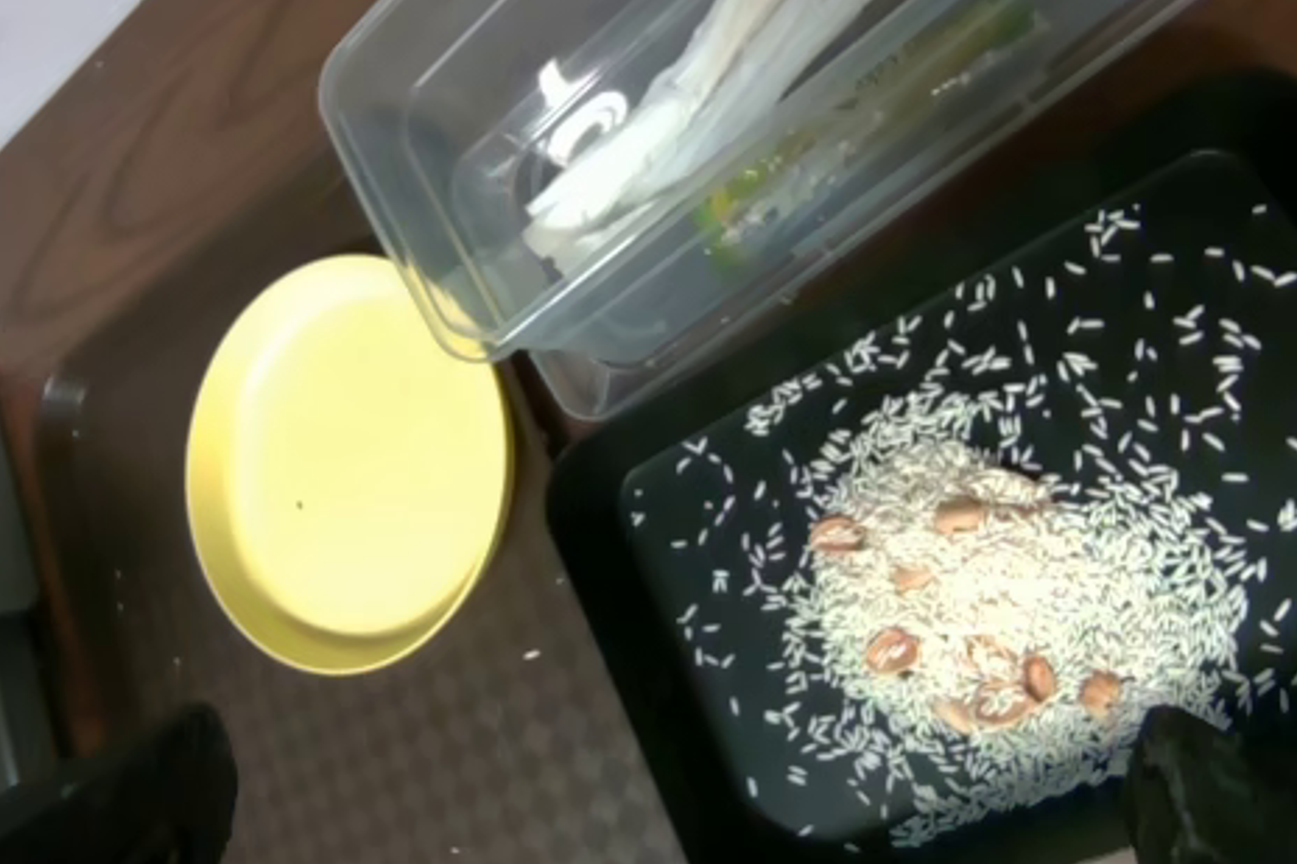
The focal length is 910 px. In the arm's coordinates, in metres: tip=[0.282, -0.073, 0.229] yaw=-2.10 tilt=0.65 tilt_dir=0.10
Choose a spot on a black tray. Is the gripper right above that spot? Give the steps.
Black tray: pixel (1245, 135)
Going straight down, the gripper lands at: (953, 609)
Gap right in the image ≈ 0.090 m
Gap up in the image ≈ 0.148 m
Image right, in the arm's axes = (cos(yaw), sin(yaw)) = (cos(-2.10), sin(-2.10)) = (-0.505, -0.863)
Image up, in the arm's axes = (-sin(yaw), cos(yaw)) = (0.863, -0.505)
Move = gap right · image right + gap up · image up = 0.090 · (-0.505, -0.863) + 0.148 · (0.863, -0.505) = (0.082, -0.152) m
New position = tip + move = (0.282, -0.073) + (0.082, -0.152) = (0.364, -0.225) m
Distance to move = √(0.082² + (-0.152)²) = 0.173 m
Lined up (within 0.02 m)? 0.173 ≥ 0.02, so no
